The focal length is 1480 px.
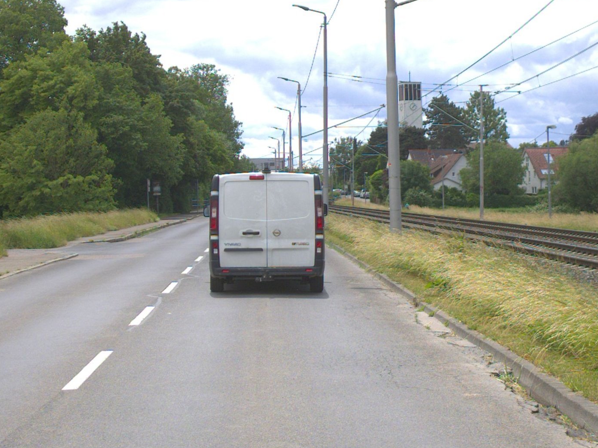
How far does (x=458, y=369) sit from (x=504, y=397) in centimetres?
176

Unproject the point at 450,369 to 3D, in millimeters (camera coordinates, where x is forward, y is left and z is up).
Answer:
(13618, -1394, -1329)

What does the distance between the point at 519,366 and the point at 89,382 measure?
148 inches

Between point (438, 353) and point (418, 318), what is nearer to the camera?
point (438, 353)

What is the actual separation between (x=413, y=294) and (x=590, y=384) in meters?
12.4

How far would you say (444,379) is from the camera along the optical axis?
12.9 m

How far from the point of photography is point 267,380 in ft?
41.3

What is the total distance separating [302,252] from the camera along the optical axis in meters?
22.7

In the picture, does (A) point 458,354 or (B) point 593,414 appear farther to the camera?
(A) point 458,354

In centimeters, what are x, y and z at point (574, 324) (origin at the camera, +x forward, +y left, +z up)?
(1151, -214, -77)

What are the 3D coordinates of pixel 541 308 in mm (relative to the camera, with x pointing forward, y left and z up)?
(12709, -2072, -721)

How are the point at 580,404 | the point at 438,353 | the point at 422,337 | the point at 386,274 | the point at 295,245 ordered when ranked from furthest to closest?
the point at 386,274 > the point at 295,245 > the point at 422,337 > the point at 438,353 > the point at 580,404

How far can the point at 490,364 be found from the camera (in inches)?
550

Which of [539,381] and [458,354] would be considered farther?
[458,354]

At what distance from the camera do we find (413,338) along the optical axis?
16595mm

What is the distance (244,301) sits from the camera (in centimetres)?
2226

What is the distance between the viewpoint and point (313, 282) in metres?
22.6

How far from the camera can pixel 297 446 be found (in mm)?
9264

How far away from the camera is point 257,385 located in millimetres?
12222

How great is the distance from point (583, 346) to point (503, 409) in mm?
1979

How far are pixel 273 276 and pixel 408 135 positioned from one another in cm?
793

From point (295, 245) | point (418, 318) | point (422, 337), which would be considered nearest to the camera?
point (422, 337)

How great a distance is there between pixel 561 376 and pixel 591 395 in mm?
1030
